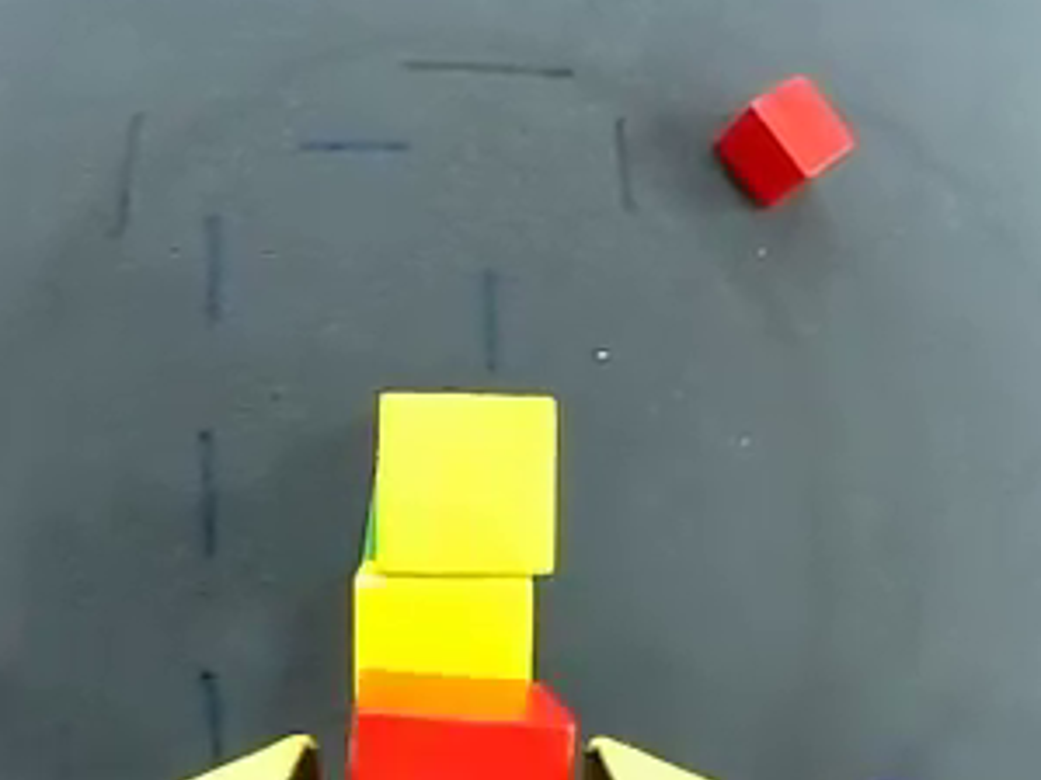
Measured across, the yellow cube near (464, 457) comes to 3 centimeters.
